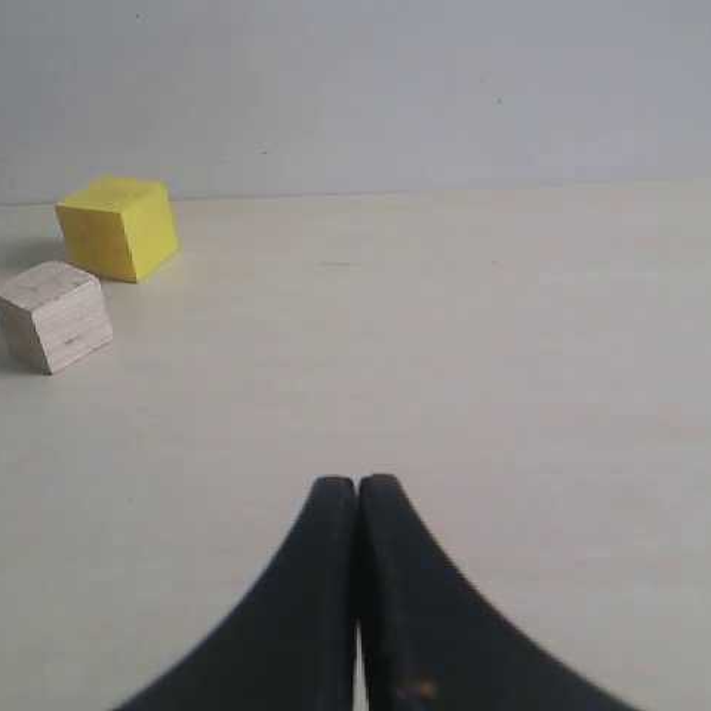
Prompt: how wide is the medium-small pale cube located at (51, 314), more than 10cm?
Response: no

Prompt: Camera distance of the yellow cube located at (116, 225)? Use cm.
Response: 54.5cm

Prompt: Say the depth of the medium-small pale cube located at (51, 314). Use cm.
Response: 45.8cm

